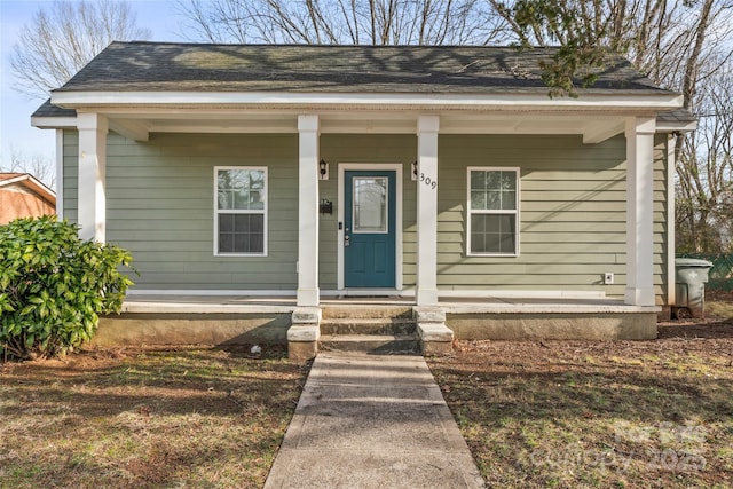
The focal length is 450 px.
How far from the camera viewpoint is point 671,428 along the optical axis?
2959mm

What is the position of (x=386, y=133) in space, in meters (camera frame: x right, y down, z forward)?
(0.30, -1.64, 6.62)

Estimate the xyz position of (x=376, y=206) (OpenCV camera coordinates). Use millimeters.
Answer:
(146, -567, 6742)

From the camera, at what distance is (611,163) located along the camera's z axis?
6.72 m

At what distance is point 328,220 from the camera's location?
21.9 feet

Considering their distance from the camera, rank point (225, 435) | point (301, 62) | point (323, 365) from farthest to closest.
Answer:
point (301, 62) → point (323, 365) → point (225, 435)

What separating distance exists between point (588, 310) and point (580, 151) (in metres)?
2.67

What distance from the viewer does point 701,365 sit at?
14.3 ft

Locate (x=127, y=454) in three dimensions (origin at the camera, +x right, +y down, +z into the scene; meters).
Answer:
(-1.37, 1.20, 2.57)

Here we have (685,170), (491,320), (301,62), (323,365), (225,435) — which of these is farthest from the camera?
(685,170)

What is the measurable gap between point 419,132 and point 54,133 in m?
5.30

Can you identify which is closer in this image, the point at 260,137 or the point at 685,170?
the point at 260,137

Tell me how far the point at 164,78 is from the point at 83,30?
18.4 meters

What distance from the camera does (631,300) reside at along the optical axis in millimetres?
5367

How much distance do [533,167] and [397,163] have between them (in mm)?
2028

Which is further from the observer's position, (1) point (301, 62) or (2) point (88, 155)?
(1) point (301, 62)

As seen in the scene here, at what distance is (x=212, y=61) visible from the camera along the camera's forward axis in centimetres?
625

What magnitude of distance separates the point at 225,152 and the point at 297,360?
141 inches

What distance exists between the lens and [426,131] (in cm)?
525

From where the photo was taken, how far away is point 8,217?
14.5 metres

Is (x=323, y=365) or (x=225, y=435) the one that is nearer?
(x=225, y=435)

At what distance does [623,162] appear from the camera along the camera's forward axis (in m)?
6.73

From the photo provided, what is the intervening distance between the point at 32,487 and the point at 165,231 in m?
4.84
